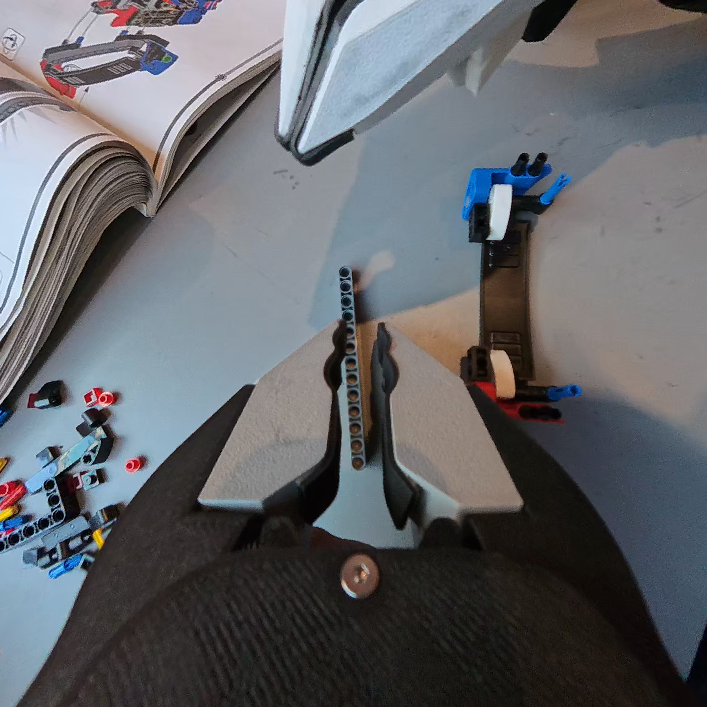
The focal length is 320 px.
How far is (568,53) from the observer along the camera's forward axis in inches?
7.21

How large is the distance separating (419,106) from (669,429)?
0.716 feet

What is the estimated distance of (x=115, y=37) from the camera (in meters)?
0.194

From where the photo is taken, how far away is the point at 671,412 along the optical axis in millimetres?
147

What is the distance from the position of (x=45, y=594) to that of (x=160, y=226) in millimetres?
201

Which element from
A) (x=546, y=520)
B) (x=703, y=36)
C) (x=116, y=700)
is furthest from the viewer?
(x=703, y=36)

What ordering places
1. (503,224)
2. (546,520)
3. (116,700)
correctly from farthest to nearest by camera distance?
(503,224)
(546,520)
(116,700)

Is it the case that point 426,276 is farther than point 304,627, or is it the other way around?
point 426,276

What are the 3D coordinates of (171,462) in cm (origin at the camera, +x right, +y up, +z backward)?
(-4.1, -2.5, -7.4)

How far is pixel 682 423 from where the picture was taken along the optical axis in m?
0.145

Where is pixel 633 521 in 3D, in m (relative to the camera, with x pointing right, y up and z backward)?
(0.129, -0.077, -0.141)

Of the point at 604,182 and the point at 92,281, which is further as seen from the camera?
the point at 92,281

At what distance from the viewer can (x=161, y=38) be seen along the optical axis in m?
0.195

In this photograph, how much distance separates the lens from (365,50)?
0.067m

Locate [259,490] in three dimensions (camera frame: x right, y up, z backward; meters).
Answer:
(-0.019, -0.028, -0.067)

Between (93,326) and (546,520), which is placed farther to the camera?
(93,326)

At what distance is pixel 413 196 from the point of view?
0.588 ft

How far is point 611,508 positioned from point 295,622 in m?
0.164

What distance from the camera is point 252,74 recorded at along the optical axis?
191mm

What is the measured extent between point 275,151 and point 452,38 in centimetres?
15.5

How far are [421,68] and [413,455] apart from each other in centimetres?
8.6

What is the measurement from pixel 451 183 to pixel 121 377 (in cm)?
21.3

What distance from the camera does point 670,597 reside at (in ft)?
0.441
